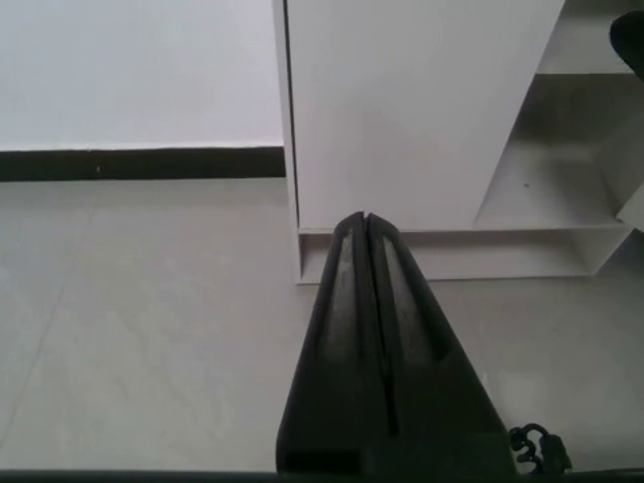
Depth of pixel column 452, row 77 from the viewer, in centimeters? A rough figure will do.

Approximately 47 centimeters

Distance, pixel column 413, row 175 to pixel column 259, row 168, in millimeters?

Approximately 412 millimeters

